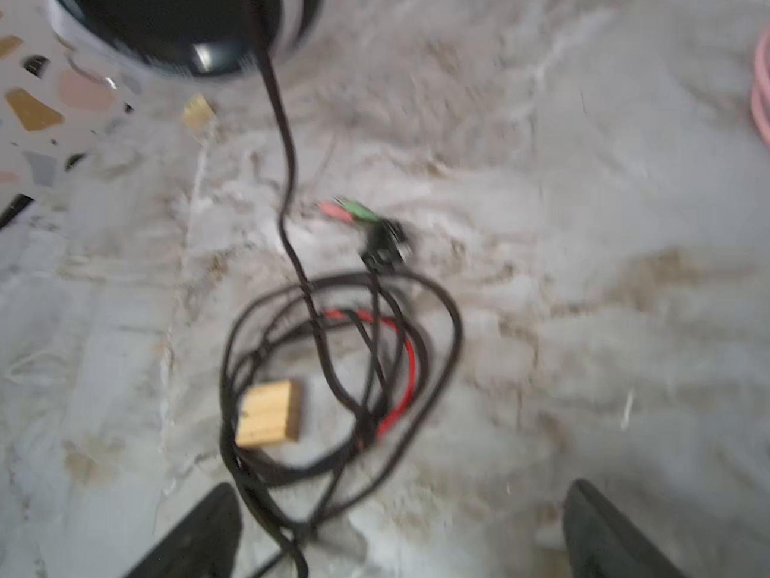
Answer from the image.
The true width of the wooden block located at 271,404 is 3 centimeters.
